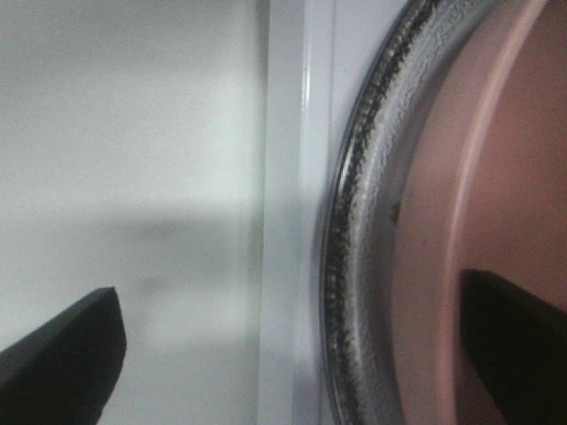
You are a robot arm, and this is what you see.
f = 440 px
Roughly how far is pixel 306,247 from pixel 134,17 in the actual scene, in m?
Looks like 0.091 meters.
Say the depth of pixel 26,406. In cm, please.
Somewhere near 7.8 centimeters.
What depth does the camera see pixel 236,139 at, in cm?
Around 15.4 centimeters.
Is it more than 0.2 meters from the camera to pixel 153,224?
no
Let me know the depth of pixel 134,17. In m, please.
About 0.140 meters.
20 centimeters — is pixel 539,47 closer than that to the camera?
yes
